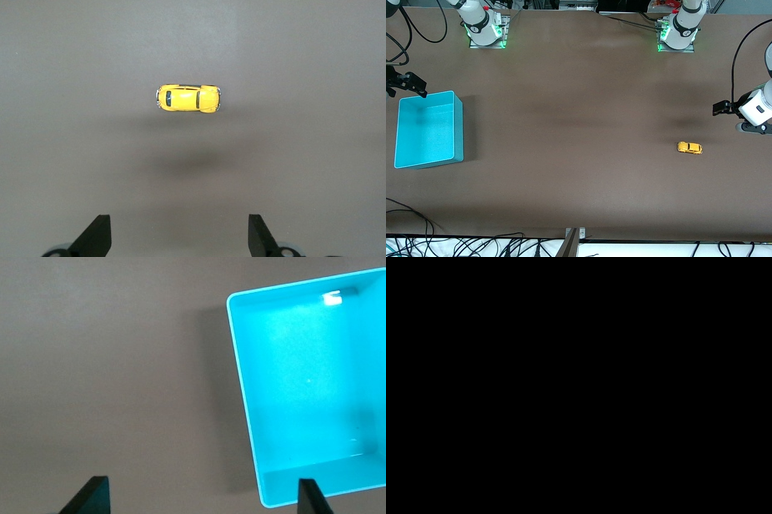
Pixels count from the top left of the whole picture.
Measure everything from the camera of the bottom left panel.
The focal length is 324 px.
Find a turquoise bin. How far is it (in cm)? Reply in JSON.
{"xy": [317, 376], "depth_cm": 56.2}
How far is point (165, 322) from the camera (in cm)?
54.8
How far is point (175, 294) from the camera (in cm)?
54.4
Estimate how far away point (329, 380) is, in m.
0.56
